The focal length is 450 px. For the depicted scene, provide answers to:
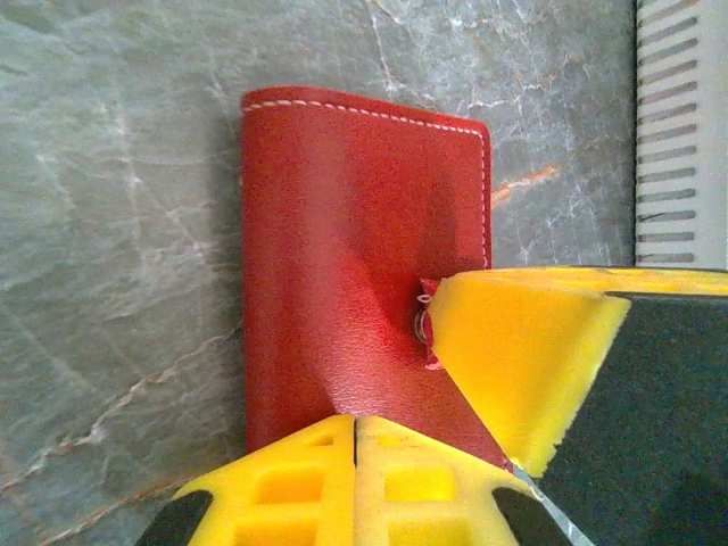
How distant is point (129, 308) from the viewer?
84mm

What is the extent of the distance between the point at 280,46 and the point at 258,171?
4.2cm

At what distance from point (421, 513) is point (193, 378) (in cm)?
5.5

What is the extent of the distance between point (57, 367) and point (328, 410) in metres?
0.05

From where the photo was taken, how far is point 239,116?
0.10 m

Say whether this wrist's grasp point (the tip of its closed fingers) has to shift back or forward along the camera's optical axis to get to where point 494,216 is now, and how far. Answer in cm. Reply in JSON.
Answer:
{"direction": "forward", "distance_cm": 6.0}

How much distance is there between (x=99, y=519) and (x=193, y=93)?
84 mm

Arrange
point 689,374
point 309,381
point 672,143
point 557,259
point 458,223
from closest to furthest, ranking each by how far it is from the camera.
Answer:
point 689,374 → point 309,381 → point 458,223 → point 557,259 → point 672,143

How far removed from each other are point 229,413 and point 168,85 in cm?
6.9

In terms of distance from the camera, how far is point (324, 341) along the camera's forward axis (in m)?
0.09

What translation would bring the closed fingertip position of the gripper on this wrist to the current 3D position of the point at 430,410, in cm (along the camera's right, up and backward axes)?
(1.6, 0.2, -1.2)

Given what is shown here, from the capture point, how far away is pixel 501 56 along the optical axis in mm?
156

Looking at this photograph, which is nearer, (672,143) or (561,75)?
(561,75)

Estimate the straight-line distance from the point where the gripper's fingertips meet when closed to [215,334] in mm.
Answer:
38

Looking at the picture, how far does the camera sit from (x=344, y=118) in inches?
3.32

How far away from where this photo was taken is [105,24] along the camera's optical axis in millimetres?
82

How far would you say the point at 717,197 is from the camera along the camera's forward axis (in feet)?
0.62

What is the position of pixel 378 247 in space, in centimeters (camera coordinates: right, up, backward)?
(0.4, 0.5, -9.2)

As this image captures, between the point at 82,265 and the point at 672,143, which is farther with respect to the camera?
the point at 672,143

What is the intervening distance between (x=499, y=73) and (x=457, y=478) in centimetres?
13.8

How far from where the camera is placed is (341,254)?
86 mm

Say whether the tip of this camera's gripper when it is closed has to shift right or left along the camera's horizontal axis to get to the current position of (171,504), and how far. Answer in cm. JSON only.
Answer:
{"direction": "left", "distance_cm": 2.7}

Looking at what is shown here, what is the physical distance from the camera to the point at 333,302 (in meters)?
0.09

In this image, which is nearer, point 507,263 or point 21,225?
point 21,225

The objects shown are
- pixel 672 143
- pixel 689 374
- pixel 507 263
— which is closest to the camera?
pixel 689 374

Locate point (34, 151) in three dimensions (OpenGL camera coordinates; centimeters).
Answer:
(-5.5, 2.1, -7.5)

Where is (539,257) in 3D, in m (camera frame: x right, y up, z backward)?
(0.069, 0.006, -0.170)
